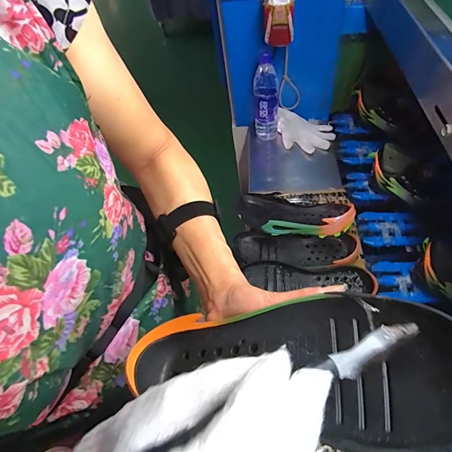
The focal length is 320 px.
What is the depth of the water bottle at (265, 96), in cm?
86.5
